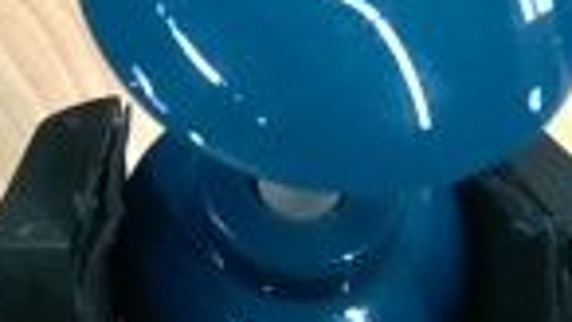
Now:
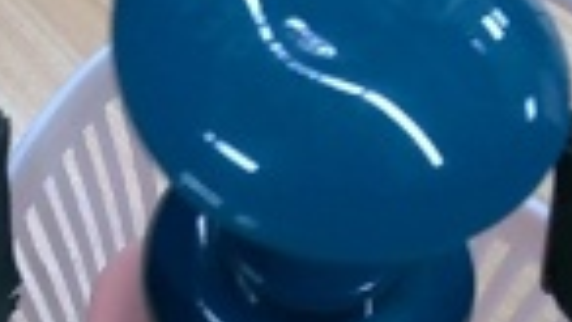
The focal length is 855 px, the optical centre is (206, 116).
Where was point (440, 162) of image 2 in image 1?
moved
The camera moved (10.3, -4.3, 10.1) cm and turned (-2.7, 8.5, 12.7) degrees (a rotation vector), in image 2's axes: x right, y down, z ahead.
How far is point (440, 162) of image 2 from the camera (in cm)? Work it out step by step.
Match in image 1: it moved, so can't triangulate
Estimated depth ≈ 5.3 cm
